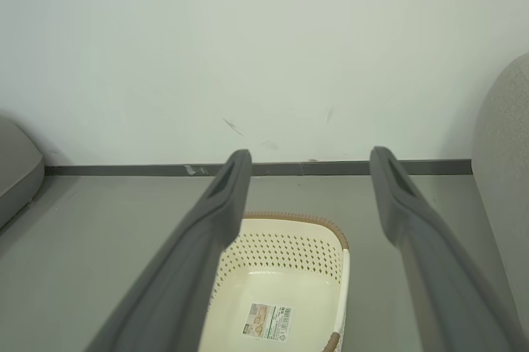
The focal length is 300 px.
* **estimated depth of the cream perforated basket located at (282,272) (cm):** 58.2
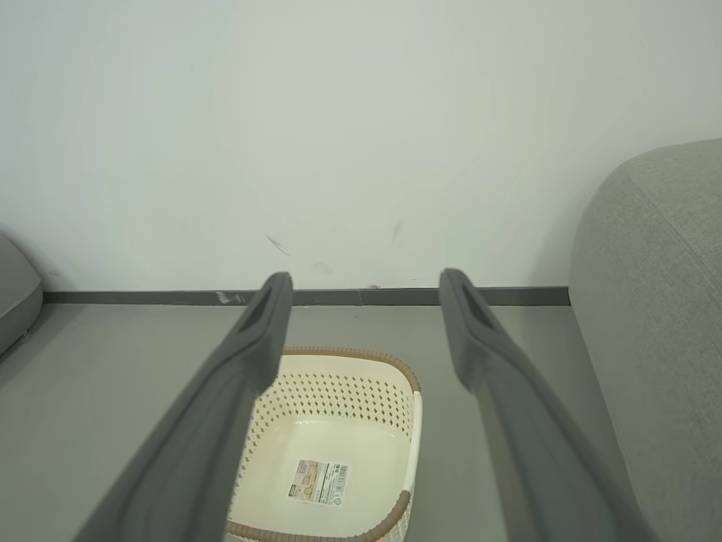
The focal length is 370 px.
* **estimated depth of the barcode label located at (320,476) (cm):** 53.2
